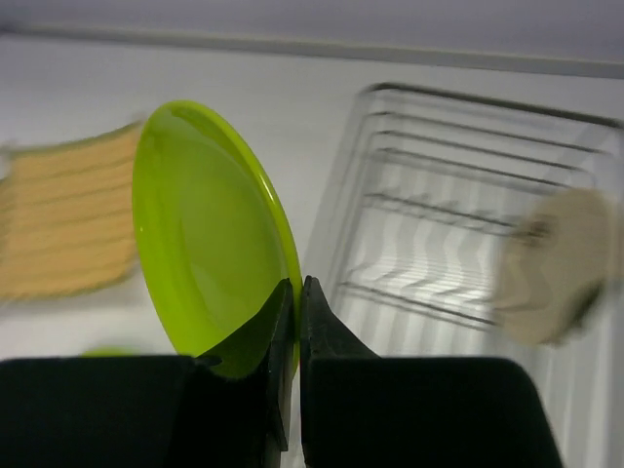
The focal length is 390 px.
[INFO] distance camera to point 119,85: 57cm.
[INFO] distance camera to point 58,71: 59cm.
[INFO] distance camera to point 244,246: 19cm.
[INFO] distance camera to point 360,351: 8cm.
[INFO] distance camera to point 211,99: 54cm.
